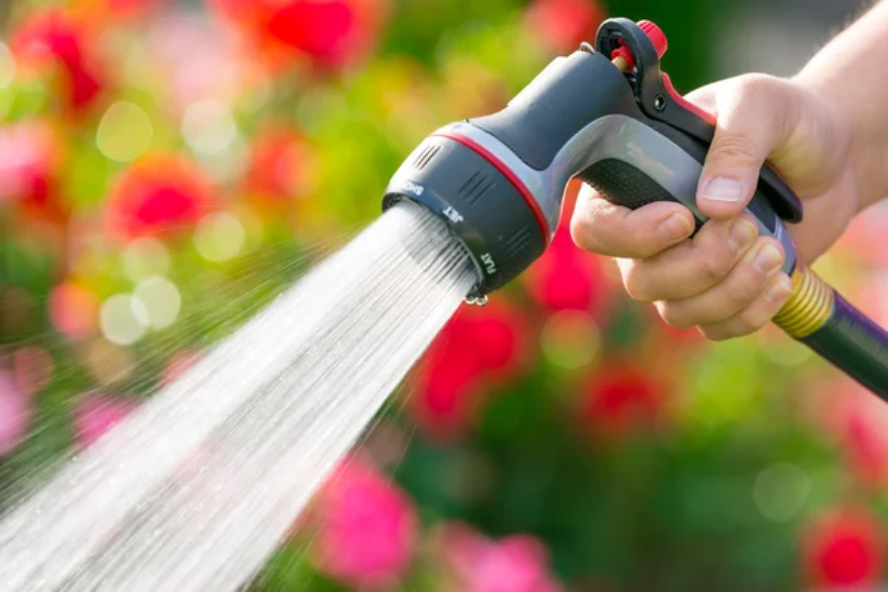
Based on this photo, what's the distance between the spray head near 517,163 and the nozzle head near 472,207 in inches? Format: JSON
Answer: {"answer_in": 1.1}
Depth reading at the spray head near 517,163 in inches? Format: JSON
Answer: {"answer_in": 28.8}
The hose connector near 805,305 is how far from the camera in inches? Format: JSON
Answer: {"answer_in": 32.8}
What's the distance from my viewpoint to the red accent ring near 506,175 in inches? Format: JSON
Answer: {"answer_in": 28.7}
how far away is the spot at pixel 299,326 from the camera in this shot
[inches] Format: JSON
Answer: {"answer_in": 28.4}
